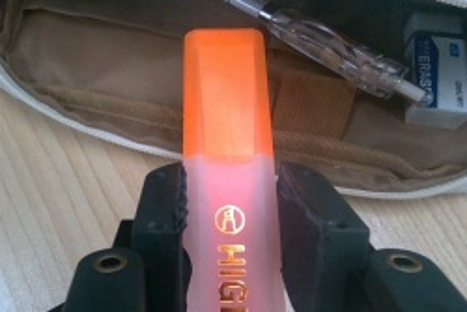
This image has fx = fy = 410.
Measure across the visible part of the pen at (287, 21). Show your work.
Actual size ≈ 1.2 cm
Edge pixels: (279, 38), (294, 10)
Size in pixels = √((294 − 279)² + (38 − 10)²) = 32 px
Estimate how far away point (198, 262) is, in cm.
8.5
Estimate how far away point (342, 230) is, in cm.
6.9
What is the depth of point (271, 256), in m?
0.086
